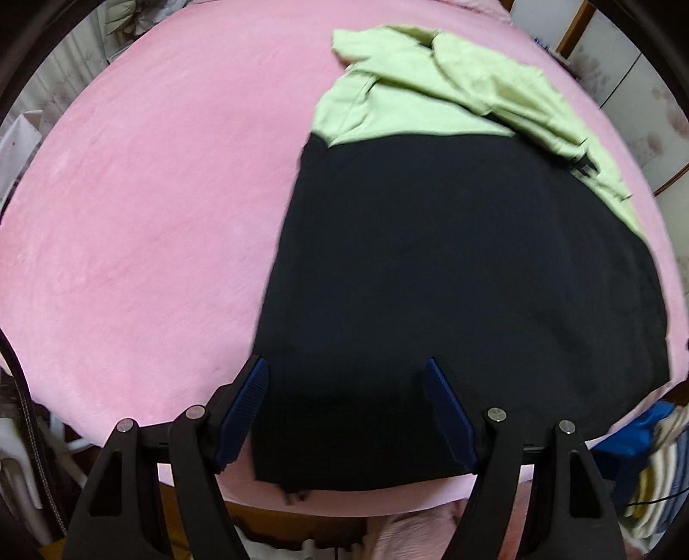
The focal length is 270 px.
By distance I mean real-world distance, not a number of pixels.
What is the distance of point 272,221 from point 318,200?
0.039m

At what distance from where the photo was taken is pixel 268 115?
0.764 ft

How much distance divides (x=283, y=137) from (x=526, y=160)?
0.264 meters

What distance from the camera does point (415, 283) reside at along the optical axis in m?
0.163

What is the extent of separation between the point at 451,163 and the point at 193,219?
227 millimetres

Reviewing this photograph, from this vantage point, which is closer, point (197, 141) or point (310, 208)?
point (310, 208)

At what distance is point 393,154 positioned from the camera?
0.200 m

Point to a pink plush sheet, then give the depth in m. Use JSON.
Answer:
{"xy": [142, 207], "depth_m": 0.194}

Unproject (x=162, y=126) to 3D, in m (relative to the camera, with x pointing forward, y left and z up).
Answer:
(0.231, 0.231, 0.209)

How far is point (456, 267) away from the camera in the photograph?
0.169 metres

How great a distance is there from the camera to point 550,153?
23.3 cm

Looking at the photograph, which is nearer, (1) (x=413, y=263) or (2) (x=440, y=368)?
(2) (x=440, y=368)

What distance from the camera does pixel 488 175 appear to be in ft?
0.668

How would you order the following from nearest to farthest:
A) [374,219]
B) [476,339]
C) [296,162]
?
1. [476,339]
2. [374,219]
3. [296,162]

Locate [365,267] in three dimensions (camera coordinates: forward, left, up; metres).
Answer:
(0.166, -0.013, 0.015)

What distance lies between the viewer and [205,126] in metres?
0.229

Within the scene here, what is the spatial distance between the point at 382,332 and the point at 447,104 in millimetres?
274

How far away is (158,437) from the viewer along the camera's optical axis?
6.1cm
